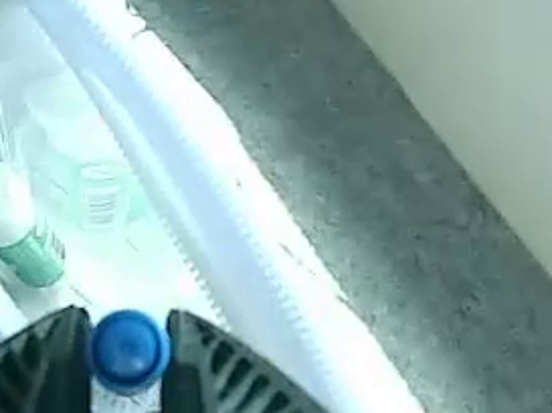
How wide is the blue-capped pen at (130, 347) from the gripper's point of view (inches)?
about 0.4 inches
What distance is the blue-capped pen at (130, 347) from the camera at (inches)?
about 5.0 inches
